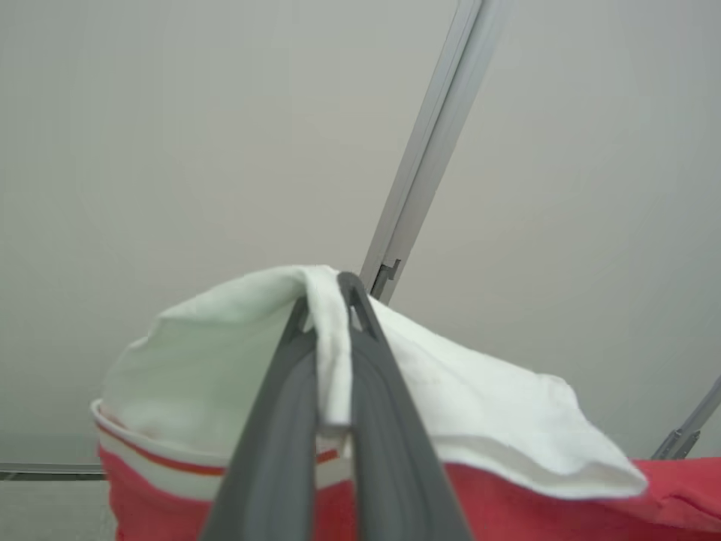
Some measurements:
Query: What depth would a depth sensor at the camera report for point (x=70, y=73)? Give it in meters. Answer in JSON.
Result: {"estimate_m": 0.343}
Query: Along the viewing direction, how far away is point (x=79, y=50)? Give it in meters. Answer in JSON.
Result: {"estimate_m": 0.338}
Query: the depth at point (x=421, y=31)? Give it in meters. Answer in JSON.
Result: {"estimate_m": 0.435}
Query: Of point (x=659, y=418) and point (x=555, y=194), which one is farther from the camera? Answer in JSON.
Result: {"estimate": "point (x=659, y=418)"}
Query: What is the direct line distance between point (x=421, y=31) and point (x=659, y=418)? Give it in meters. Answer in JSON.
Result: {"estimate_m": 1.162}
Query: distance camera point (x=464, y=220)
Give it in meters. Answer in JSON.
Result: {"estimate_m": 0.565}
